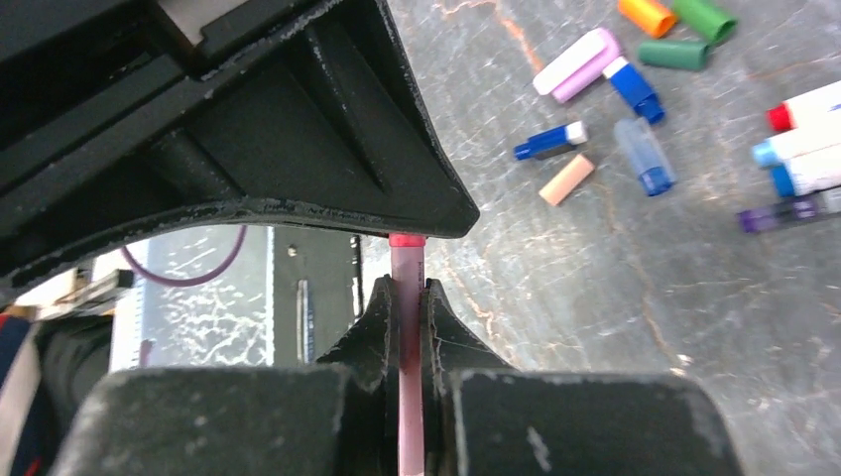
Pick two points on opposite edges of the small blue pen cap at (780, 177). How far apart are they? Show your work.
True size ≈ 1.3 cm
Edge pixels: (776, 167), (789, 196)
Apparent size = √((789 - 776)² + (196 - 167)²) = 32 px
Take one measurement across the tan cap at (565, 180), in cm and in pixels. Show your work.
True size ≈ 3.1 cm
Edge pixels: (545, 200), (587, 160)
Apparent size = √((587 - 545)² + (200 - 160)²) = 58 px
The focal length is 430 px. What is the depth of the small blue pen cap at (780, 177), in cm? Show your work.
Distance = focal length × true size / apparent size = 430 × 1.3 / 32 = 17.5 cm
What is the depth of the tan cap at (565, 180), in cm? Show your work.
Distance = focal length × true size / apparent size = 430 × 3.1 / 58 = 23.0 cm
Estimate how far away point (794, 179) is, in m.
0.169
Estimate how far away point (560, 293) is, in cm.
23.8
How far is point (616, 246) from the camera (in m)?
0.223
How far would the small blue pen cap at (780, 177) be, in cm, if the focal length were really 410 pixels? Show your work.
Distance = focal length × true size / apparent size = 410 × 1.3 / 32 = 16.7 cm
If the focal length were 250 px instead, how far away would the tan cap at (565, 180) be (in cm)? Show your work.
Distance = focal length × true size / apparent size = 250 × 3.1 / 58 = 13.4 cm
